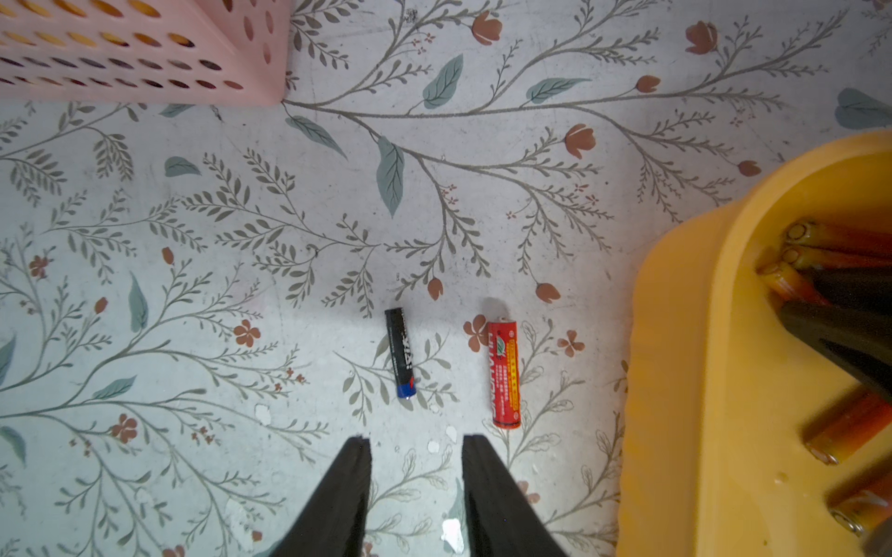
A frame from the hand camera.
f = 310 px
Could you tell me how far to the left or right the orange battery seen at [778, 275] is from the fingers? Reply in plain English.

The TCP must translate sideways to align with the orange battery seen at [778, 275], by 16.2 centimetres right.

Could you tell me how far to the left or right the red battery seen at [503, 329] is from the fingers? Reply in plain English.

The TCP must translate sideways to align with the red battery seen at [503, 329], by 3.8 centimetres right.

Advance the TCP 13 centimetres along its approach direction: would it remain short of the orange battery seen at [778, 275]?

No.

The red battery seen at [503, 329] — how far ahead of the fingertips along the approach axis? Reply in plain English.

The approach-axis offset between the TCP and the red battery seen at [503, 329] is 6.1 centimetres.

